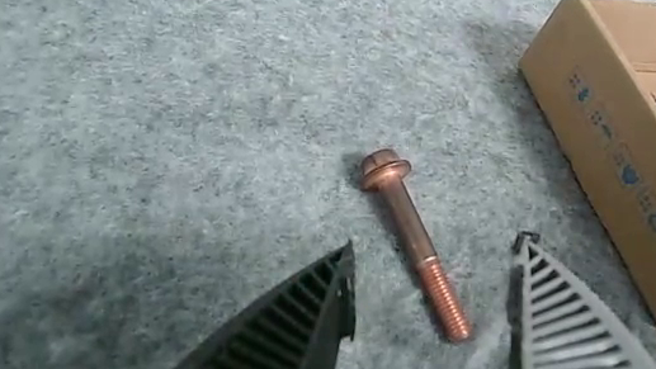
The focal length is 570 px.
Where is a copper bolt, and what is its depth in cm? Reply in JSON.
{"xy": [416, 245], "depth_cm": 21.6}
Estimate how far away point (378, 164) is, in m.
0.227
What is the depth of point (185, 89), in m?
0.237
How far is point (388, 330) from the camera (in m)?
0.199
